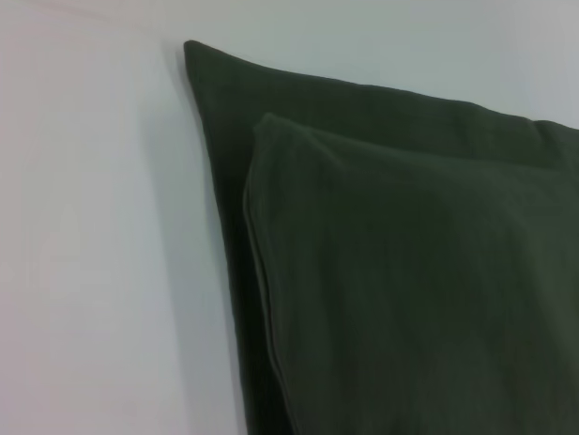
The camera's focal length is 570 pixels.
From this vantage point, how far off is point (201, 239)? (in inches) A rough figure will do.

~9 inches

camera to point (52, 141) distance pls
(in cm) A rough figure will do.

~23 centimeters

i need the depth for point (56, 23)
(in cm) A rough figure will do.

~26 centimeters

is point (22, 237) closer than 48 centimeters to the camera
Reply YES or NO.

YES

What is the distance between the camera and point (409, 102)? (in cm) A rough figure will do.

~35 centimeters

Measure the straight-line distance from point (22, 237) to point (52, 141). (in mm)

~45 millimeters

